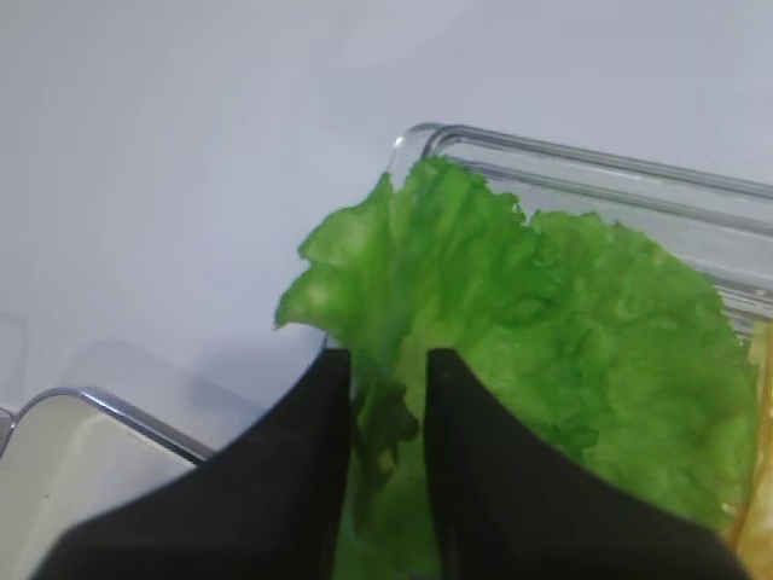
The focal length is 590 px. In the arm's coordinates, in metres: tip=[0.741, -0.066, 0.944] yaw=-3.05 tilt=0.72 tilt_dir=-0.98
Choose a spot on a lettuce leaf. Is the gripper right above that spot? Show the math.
Lettuce leaf: at (597, 335)
Where the gripper would land: (387, 392)
Gap right in the picture ≈ 0.039 m
Gap up in the picture ≈ 0.020 m
Picture right, in the arm's axes = (cos(yaw), sin(yaw)) = (cos(-3.05), sin(-3.05)) = (-0.996, -0.091)
Picture up, in the arm's axes = (-sin(yaw), cos(yaw)) = (0.091, -0.996)
Move = gap right × picture right + gap up × picture up = 0.039 × (-0.996, -0.091) + 0.020 × (0.091, -0.996) = (-0.037, -0.023) m
New position = tip + move = (0.741, -0.066) + (-0.037, -0.023) = (0.704, -0.089) m
Length of the move = √((-0.037)² + (-0.023)²) = 0.044 m
Lined up (within 0.02 m)? 0.044 ≥ 0.02, so no
